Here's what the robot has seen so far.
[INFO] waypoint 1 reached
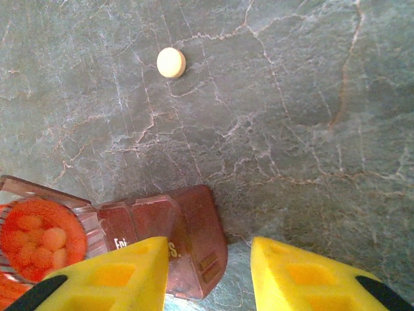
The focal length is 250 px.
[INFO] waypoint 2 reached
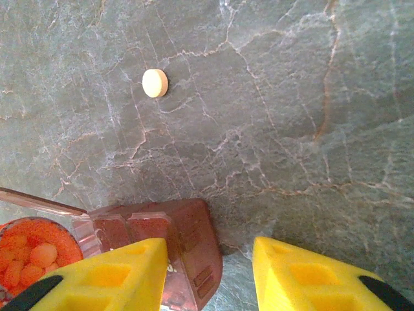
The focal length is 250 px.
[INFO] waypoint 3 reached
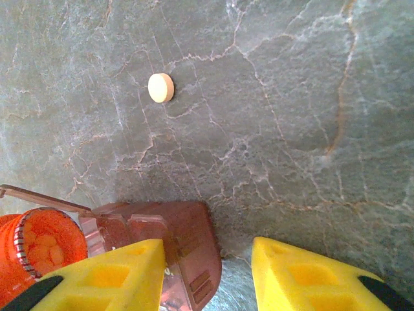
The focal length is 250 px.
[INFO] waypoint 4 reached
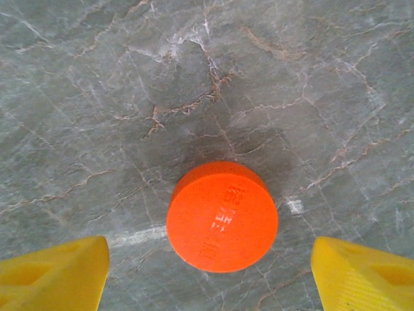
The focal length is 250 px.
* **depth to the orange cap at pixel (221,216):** 111 millimetres
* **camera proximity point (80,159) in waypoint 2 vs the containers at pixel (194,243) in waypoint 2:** the containers at pixel (194,243) in waypoint 2
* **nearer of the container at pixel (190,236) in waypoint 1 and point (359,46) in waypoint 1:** point (359,46) in waypoint 1
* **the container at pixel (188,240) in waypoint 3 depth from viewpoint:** 95 millimetres
